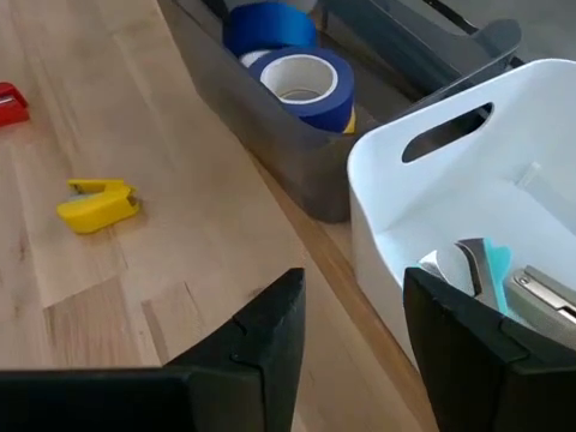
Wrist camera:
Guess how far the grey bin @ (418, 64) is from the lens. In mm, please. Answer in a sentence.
The camera is separated from the grey bin @ (418, 64) by 284 millimetres.
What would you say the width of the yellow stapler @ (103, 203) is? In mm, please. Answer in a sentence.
The real width of the yellow stapler @ (103, 203) is roughly 28 millimetres.
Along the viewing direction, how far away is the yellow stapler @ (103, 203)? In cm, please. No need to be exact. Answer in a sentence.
The estimated depth of the yellow stapler @ (103, 203) from the camera is 21 centimetres.
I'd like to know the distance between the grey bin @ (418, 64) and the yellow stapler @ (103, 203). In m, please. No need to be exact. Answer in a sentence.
The vector from the grey bin @ (418, 64) to the yellow stapler @ (103, 203) has a length of 0.23 metres.
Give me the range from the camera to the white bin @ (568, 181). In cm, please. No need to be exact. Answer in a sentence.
From where the picture was taken, the white bin @ (568, 181) is about 21 centimetres away.
